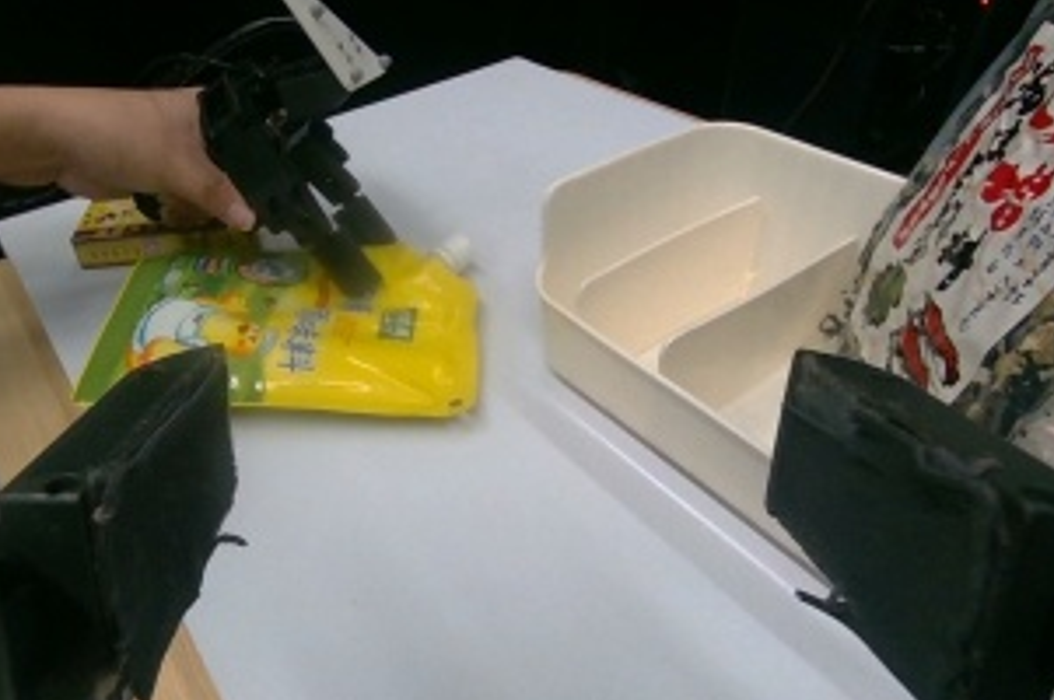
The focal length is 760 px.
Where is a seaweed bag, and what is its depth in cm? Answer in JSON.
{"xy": [330, 351], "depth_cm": 38.4}
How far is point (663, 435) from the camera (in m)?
0.324
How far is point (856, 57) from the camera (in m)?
1.432
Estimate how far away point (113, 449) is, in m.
0.069
